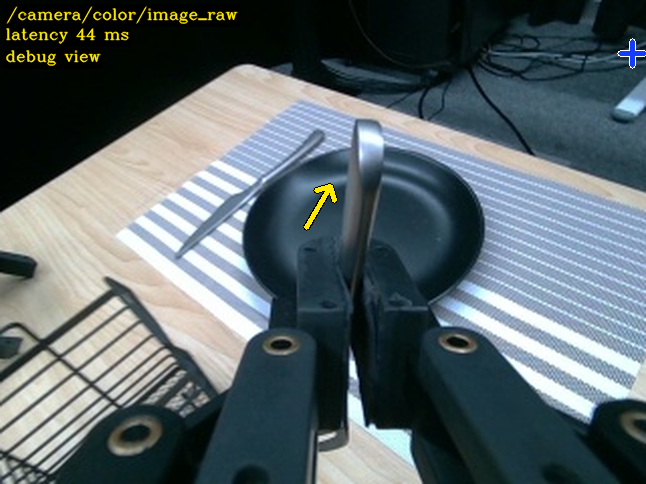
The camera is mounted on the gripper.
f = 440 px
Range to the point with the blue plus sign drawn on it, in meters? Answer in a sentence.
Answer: By my estimate, the point with the blue plus sign drawn on it is 1.67 m from the camera.
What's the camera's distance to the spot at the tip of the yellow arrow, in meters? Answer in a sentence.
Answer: From the lens, the spot at the tip of the yellow arrow is about 0.45 m away.
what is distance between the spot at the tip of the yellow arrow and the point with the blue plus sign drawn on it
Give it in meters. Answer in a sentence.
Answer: The distance separating the spot at the tip of the yellow arrow and the point with the blue plus sign drawn on it is roughly 1.79 m.
